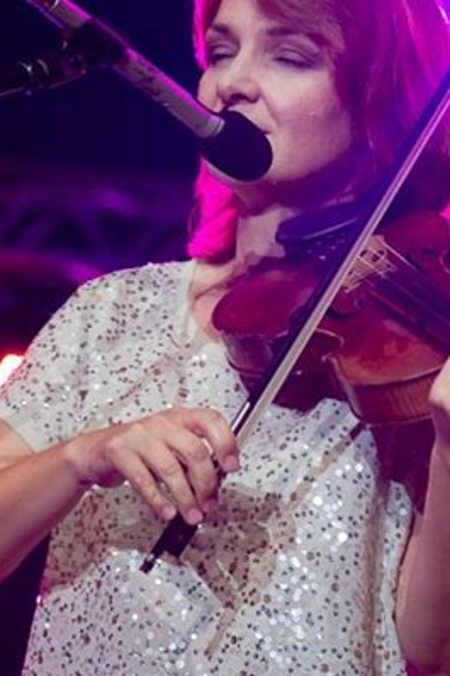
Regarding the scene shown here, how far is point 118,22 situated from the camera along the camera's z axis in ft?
19.0

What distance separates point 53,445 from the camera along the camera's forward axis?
2.02 m

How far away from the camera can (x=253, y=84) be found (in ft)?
7.40

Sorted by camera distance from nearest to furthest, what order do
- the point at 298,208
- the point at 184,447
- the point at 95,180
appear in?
the point at 184,447 → the point at 298,208 → the point at 95,180

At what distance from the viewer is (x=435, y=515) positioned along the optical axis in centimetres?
186

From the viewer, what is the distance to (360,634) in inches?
75.6

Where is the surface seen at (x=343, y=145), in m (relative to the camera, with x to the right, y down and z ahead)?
(0.18, -0.29, 2.30)

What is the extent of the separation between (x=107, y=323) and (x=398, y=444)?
473mm

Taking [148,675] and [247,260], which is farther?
[247,260]

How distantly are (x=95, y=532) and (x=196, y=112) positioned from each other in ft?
1.89

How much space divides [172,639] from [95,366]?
1.55ft

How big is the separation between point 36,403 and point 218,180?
0.47 metres

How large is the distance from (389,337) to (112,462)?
0.45 metres

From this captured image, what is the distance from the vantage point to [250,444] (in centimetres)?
207

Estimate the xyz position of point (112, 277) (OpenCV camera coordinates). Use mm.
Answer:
(-170, -92, 2357)

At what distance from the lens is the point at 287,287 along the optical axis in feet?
7.29

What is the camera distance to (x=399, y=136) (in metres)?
2.36

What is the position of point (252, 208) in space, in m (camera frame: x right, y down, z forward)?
(0.04, -0.20, 2.35)

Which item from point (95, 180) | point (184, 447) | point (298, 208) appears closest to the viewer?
point (184, 447)

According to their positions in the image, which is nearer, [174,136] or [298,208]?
[298,208]

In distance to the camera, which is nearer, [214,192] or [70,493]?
[70,493]

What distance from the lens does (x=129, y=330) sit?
88.6 inches

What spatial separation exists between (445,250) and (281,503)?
0.47 meters
